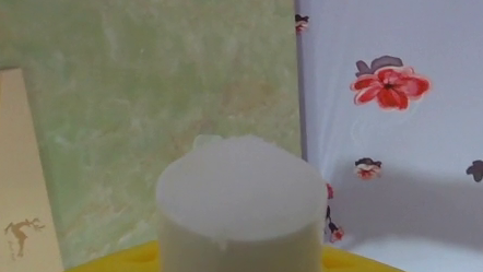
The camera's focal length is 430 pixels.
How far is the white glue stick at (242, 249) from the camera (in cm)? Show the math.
True span ≈ 2.2 cm
Edges: (159, 248), (320, 251)
Apparent span = √((320 − 159)² + (251 − 248)²) = 161 px
Depth = focal length × true span / apparent span = 430 × 2.2 / 161 = 5.9 cm
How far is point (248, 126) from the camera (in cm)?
56.5
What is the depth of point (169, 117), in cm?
43.3
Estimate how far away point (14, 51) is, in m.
0.296
